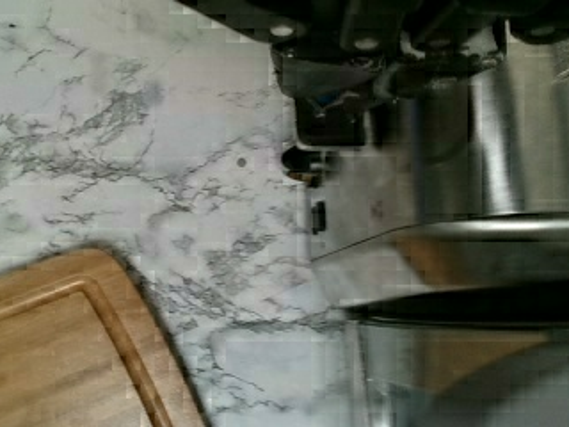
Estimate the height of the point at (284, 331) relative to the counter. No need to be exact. Its height is 0 inches.
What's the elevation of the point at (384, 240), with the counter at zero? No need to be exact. It's 6 inches up.
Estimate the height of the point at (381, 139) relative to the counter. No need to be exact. It's 6 inches up.
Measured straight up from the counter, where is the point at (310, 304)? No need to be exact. It's 0 inches up.
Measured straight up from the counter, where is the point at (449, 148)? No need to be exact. Its height is 7 inches.
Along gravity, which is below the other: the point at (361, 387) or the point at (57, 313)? The point at (57, 313) is lower.
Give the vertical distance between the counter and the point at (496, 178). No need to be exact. It's 7 inches up.
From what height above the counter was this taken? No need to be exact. It's 13 inches up.
